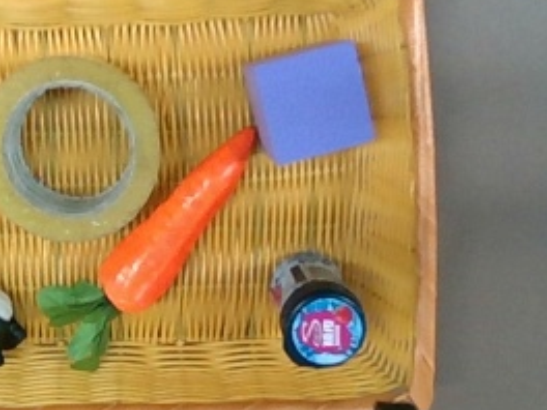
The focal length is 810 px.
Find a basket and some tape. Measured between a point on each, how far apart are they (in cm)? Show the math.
Basket: at (179, 23), depth ≈ 52.2 cm
Tape: at (61, 216), depth ≈ 48.9 cm
Difference in the image plane ≈ 14.2 cm
Depth difference = 52.2 − 48.9 = 3.3 cm
Straight-line distance = √(difference in the image plane² + depth difference²) = √(14.2² + 3.3²) = 14.6 cm
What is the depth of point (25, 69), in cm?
47.4
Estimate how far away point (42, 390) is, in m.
0.52
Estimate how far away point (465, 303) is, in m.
0.56
